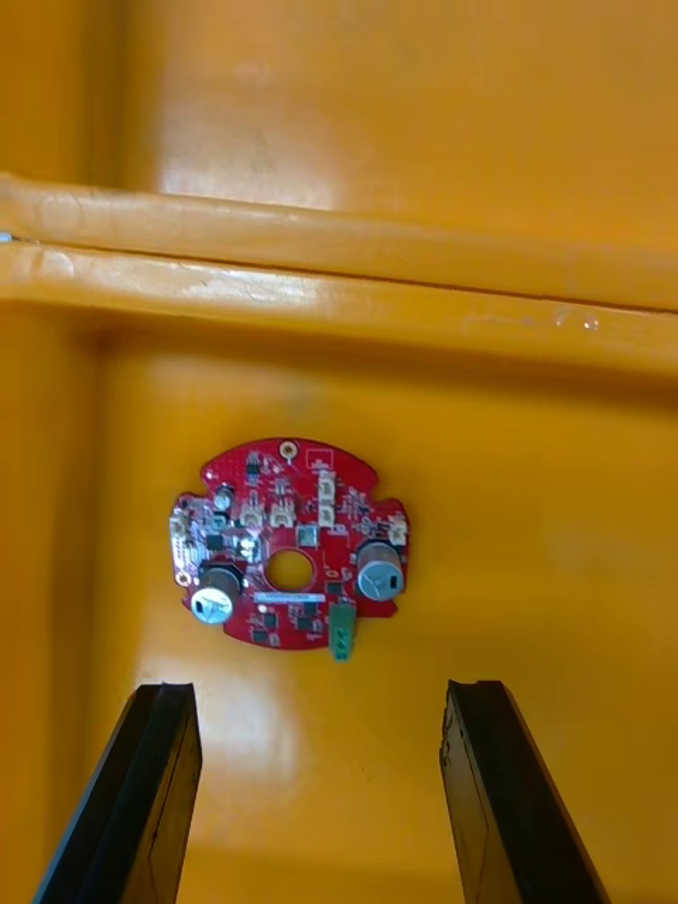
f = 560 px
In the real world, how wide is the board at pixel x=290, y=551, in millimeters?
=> 90
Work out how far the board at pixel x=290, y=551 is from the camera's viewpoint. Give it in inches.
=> 8.5
